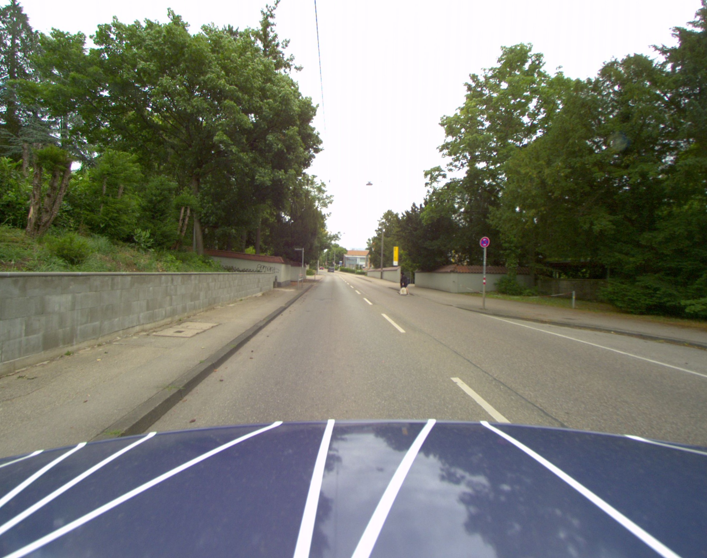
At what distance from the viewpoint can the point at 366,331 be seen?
7.92 meters

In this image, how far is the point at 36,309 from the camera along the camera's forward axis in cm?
364

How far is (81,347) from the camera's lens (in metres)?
4.37

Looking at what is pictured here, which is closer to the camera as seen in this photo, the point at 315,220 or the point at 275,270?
the point at 275,270

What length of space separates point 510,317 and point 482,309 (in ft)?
6.06

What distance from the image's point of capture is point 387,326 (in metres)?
8.49

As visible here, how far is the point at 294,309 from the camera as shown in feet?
41.0

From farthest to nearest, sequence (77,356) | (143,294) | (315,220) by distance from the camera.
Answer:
(315,220), (143,294), (77,356)

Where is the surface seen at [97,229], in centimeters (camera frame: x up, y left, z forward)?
(141, 731, 790)

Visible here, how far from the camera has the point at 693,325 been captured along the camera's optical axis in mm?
10213

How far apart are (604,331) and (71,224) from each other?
16.3 m

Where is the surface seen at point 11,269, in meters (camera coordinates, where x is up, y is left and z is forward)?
(0.18, 6.20, 4.93)

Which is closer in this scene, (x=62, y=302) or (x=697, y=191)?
(x=62, y=302)

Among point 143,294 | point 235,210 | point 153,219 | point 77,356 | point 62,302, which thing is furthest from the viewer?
point 235,210

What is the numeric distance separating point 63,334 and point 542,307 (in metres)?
16.2

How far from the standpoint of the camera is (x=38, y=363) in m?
3.70

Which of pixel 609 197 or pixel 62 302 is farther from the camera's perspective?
pixel 609 197

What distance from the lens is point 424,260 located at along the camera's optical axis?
2529 cm

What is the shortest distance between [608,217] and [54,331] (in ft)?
57.4

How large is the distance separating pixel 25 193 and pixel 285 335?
7.12 m

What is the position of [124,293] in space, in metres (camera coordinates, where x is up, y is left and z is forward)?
(-0.27, 4.33, 5.29)

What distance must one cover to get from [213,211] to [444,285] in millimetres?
16744

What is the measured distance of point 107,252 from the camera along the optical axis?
797 centimetres
